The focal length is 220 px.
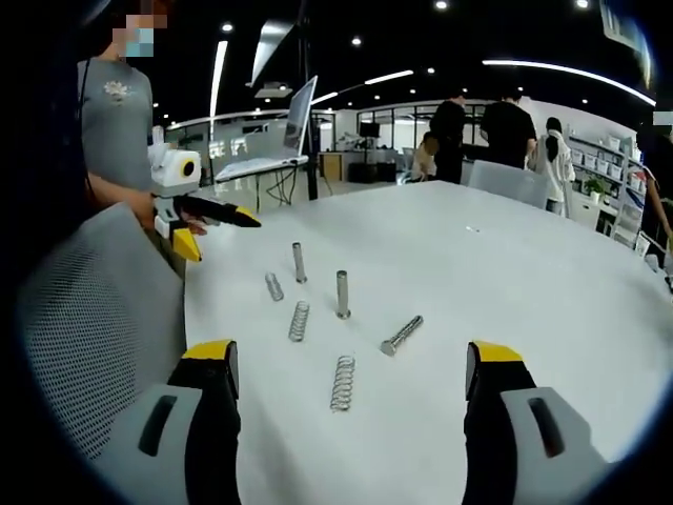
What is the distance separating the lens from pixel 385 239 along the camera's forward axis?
44.1 cm

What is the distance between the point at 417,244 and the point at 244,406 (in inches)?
15.09

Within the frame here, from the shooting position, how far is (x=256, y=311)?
0.25 meters

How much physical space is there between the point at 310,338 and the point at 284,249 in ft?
0.73

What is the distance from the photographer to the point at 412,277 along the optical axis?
12.39 inches

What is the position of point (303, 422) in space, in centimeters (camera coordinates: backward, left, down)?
(-13.2, 3.3, 13.6)

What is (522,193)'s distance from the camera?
2.660ft

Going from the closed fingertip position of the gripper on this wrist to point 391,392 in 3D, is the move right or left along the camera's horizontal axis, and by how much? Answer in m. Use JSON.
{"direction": "right", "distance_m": 0.035}

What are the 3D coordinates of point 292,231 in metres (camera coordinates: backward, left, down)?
(-0.488, 0.117, -0.036)

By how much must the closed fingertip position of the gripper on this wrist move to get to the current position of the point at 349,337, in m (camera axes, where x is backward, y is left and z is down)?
(-0.094, -0.001, 0.031)

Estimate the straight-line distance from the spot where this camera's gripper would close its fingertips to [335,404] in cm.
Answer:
7.1

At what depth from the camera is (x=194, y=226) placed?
0.950 feet

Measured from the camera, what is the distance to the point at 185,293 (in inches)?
11.00

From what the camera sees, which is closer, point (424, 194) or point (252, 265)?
point (252, 265)

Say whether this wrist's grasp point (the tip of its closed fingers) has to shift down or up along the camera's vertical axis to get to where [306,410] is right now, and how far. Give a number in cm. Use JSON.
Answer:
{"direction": "down", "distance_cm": 7.0}

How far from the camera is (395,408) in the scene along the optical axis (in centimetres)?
14.2

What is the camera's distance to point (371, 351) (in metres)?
0.20

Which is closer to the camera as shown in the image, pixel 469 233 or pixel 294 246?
pixel 294 246

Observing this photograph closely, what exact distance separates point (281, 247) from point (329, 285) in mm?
161

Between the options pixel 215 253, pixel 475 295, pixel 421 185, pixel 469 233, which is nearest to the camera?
pixel 475 295

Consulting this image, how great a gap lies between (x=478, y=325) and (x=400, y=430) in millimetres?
155

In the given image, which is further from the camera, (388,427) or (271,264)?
(271,264)

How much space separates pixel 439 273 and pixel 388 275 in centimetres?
8.1

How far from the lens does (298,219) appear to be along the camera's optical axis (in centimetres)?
56.4

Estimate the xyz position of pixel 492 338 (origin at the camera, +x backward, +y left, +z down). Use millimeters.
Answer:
(-194, -165, 101)

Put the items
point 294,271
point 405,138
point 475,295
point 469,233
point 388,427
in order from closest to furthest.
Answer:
point 388,427
point 475,295
point 294,271
point 469,233
point 405,138

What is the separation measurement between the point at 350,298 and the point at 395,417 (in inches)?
6.37
